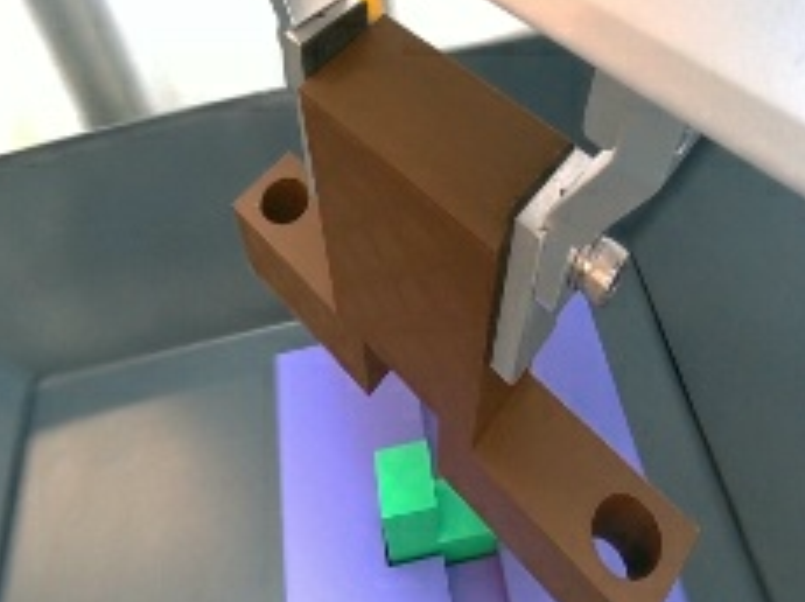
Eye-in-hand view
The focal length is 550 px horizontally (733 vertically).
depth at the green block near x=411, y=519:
30 centimeters.
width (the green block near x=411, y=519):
3 centimeters.
